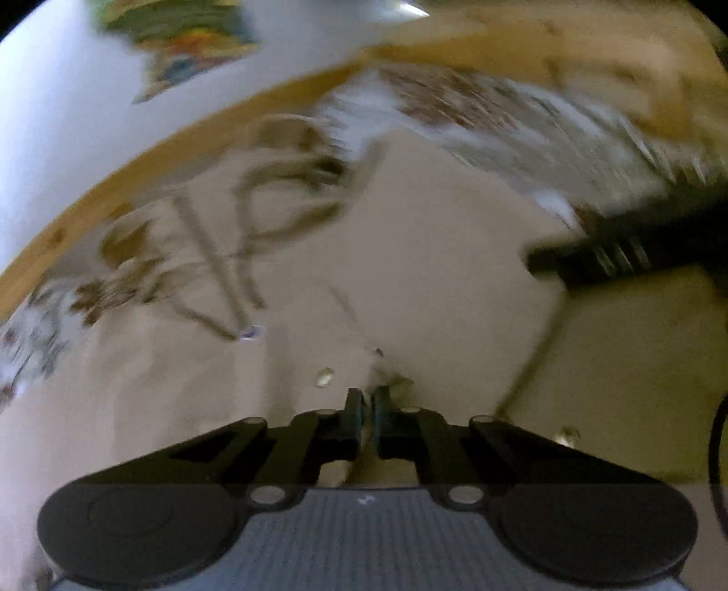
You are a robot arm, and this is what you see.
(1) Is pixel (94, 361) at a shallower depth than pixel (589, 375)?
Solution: Nope
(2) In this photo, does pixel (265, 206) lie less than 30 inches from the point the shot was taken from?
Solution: Yep
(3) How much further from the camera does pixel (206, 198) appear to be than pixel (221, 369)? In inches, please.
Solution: 2.1 inches
